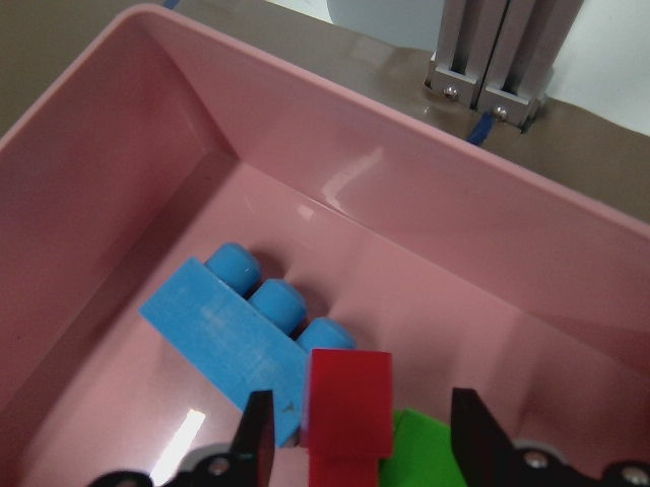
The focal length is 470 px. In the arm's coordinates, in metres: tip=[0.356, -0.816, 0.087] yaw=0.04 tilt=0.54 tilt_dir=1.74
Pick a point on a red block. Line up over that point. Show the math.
Red block: pixel (350, 405)
Where the gripper would land: (361, 413)
Offset right in the picture ≈ -0.003 m
Offset up in the picture ≈ 0.002 m
Picture right, in the arm's axes = (cos(yaw), sin(yaw)) = (cos(0.04), sin(0.04)) = (0.999, 0.040)
Picture up, in the arm's axes = (-sin(yaw), cos(yaw)) = (-0.040, 0.999)
Move = offset right × picture right + offset up × picture up = -0.003 × (0.999, 0.040) + 0.002 × (-0.040, 0.999) = (-0.003, 0.002) m
Goal = tip + move = (0.356, -0.816) + (-0.003, 0.002) = (0.353, -0.814) m
Distance to move = √((-0.003)² + 0.002²) = 0.004 m
Lined up before the move (within 0.02 m)? 0.004 < 0.02, so yes
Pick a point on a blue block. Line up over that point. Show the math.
Blue block: pixel (229, 315)
Where the gripper would land: (361, 413)
Offset right in the picture ≈ -0.061 m
Offset up in the picture ≈ 0.049 m
Picture right, in the arm's axes = (cos(yaw), sin(yaw)) = (cos(0.04), sin(0.04)) = (0.999, 0.040)
Picture up, in the arm's axes = (-sin(yaw), cos(yaw)) = (-0.040, 0.999)
Move = offset right × picture right + offset up × picture up = -0.061 × (0.999, 0.040) + 0.049 × (-0.040, 0.999) = (-0.063, 0.047) m
Goal = tip + move = (0.356, -0.816) + (-0.063, 0.047) = (0.293, -0.769) m
Distance to move = √((-0.063)² + 0.047²) = 0.079 m
Lined up before the move (within 0.02 m)? 0.079 ≥ 0.02, so no
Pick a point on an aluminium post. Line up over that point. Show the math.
Aluminium post: pixel (493, 50)
Where the gripper would land: (361, 413)
Offset right in the picture ≈ 0.078 m
Offset up in the picture ≈ 0.178 m
Picture right, in the arm's axes = (cos(yaw), sin(yaw)) = (cos(0.04), sin(0.04)) = (0.999, 0.040)
Picture up, in the arm's axes = (-sin(yaw), cos(yaw)) = (-0.040, 0.999)
Move = offset right × picture right + offset up × picture up = 0.078 × (0.999, 0.040) + 0.178 × (-0.040, 0.999) = (0.071, 0.181) m
Goal = tip + move = (0.356, -0.816) + (0.071, 0.181) = (0.427, -0.635) m
Distance to move = √(0.071² + 0.181²) = 0.194 m
Lined up before the move (within 0.02 m)? 0.194 ≥ 0.02, so no
